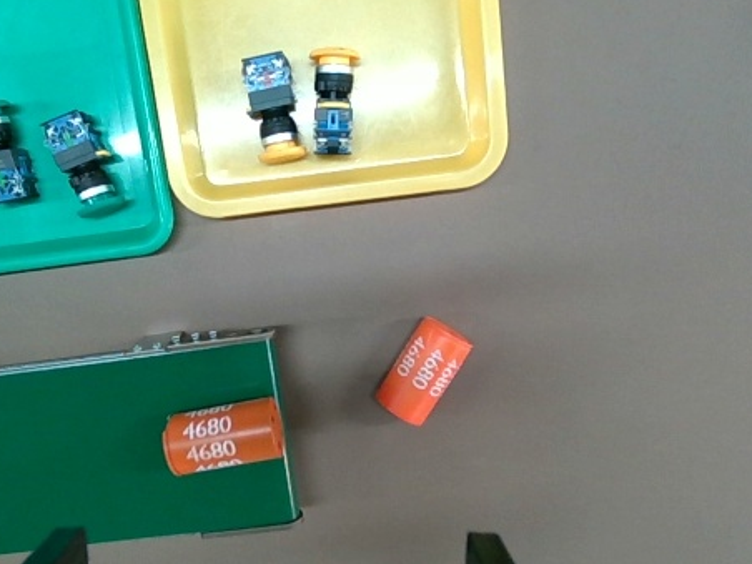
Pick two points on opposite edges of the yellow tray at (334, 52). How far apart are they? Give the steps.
Actual size: about 26.3 cm
Edges: (152, 66), (499, 41)
Size in pixels = sqrt((499 - 152)^2 + (66 - 41)^2) = 348 px
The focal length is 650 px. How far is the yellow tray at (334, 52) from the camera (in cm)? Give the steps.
Depth = focal length * actual size / size in pixels = 650 * 26.3 / 348 = 49.1 cm
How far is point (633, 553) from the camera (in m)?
0.58
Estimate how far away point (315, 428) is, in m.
0.57
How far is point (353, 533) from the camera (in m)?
0.59
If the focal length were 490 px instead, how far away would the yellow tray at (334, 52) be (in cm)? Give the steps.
Depth = focal length * actual size / size in pixels = 490 * 26.3 / 348 = 37.0 cm
